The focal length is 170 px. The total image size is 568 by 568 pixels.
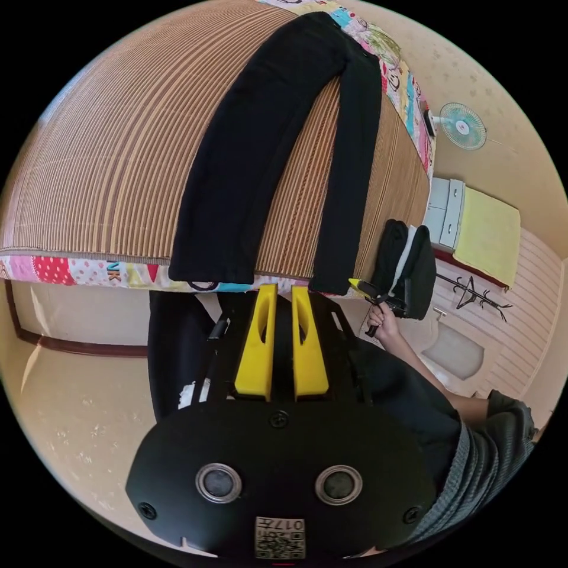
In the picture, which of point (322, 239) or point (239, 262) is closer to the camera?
point (239, 262)

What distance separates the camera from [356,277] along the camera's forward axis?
517 mm

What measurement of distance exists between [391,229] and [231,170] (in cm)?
51.6

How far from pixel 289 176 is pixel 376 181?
0.312 m

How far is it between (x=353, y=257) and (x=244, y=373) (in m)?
0.396

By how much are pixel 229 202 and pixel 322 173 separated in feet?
0.682

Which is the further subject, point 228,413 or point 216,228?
point 216,228

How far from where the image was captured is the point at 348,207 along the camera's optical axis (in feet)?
1.092

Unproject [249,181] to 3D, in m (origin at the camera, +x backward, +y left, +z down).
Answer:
(-0.209, 0.052, -0.156)

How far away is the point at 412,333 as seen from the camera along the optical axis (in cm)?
170.6

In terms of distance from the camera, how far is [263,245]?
0.283m

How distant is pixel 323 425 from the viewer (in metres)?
0.044

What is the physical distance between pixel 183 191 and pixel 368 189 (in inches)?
17.46

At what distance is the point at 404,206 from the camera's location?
0.528 meters

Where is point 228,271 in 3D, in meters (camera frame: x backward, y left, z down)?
(-0.236, 0.085, -0.026)

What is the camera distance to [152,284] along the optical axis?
207mm

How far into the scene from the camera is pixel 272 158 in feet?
0.686

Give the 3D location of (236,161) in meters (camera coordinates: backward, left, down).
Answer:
(-0.186, 0.069, -0.177)

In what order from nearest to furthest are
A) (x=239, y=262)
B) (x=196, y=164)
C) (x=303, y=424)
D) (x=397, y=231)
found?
(x=303, y=424) → (x=196, y=164) → (x=239, y=262) → (x=397, y=231)

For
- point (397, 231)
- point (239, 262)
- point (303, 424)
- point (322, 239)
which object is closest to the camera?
point (303, 424)

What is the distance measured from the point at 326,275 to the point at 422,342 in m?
2.162

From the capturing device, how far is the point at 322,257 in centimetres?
35.1
